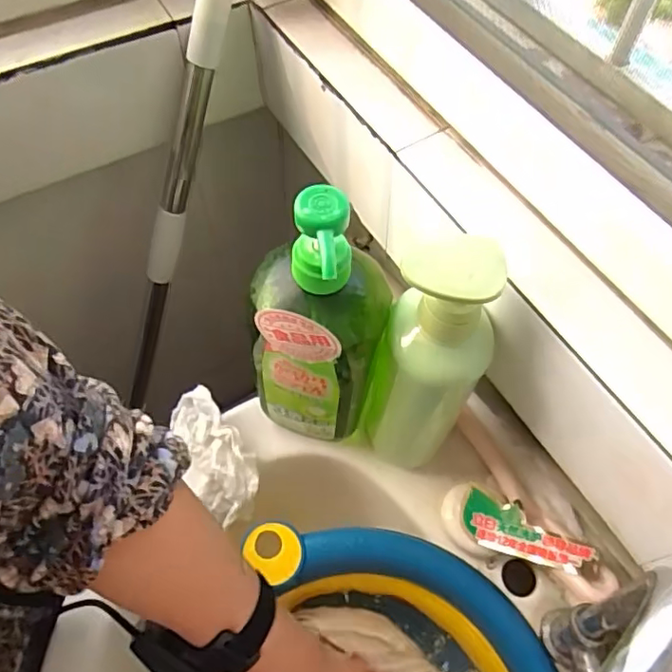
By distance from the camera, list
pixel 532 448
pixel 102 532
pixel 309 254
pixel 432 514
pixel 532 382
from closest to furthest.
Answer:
1. pixel 102 532
2. pixel 309 254
3. pixel 532 382
4. pixel 532 448
5. pixel 432 514

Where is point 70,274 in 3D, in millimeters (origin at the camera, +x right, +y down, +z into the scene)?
(-328, -76, 722)

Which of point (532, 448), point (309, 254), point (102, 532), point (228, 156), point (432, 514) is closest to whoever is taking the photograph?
point (102, 532)

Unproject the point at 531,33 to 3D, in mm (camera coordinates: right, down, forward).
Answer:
(176, -272, 526)

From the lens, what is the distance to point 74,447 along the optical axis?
0.949 ft

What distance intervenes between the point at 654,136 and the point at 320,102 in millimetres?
260

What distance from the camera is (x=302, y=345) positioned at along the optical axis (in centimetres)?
37.1

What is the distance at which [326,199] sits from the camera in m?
0.309

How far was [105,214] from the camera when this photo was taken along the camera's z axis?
65.6 centimetres

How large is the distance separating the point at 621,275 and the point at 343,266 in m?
0.166

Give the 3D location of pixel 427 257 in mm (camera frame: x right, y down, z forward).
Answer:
(51, -44, 326)

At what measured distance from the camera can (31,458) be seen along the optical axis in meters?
0.272

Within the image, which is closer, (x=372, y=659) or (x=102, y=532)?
(x=102, y=532)

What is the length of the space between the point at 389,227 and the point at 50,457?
0.305 meters

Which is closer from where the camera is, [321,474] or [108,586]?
[108,586]

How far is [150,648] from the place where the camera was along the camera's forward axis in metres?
0.398

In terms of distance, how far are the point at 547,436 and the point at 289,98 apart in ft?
1.177

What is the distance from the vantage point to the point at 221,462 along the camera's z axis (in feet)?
1.694

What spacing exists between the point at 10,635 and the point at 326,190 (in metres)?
0.381

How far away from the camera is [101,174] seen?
60.4 centimetres

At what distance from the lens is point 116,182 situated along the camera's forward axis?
24.21 inches

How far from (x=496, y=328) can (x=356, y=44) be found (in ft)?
0.857

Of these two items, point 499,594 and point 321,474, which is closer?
point 499,594
